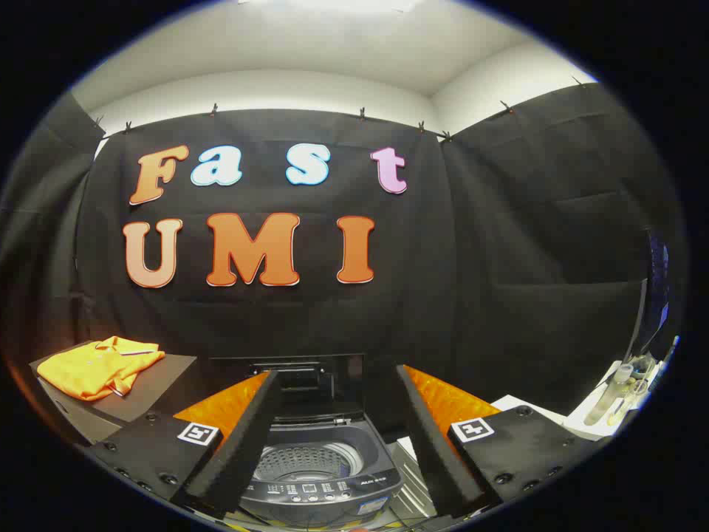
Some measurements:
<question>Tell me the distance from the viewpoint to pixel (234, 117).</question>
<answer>Roughly 93.1 centimeters</answer>
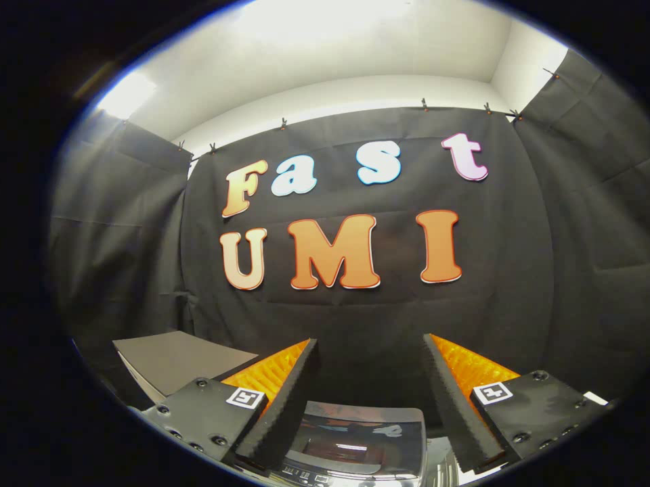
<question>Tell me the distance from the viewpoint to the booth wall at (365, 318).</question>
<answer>Roughly 80.3 centimeters</answer>
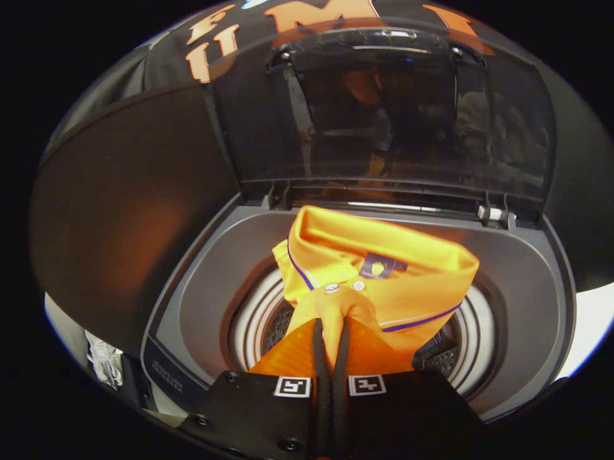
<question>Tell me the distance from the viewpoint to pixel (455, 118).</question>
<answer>Roughly 11.4 centimeters</answer>
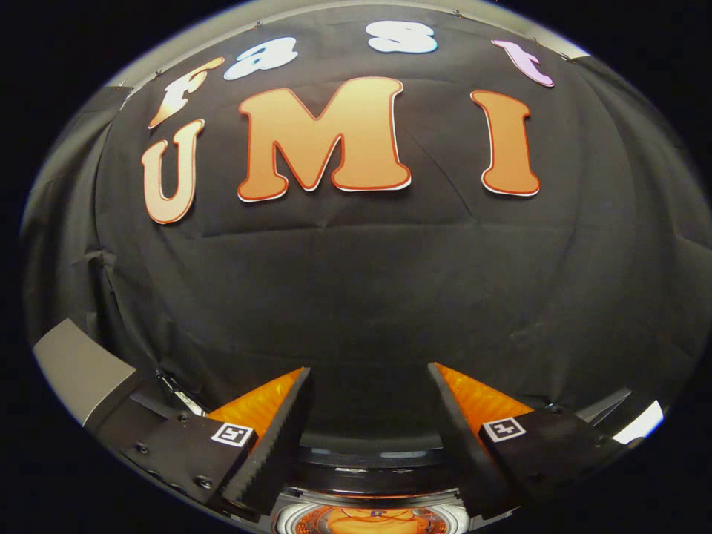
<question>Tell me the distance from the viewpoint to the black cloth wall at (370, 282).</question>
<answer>Roughly 52.4 centimeters</answer>
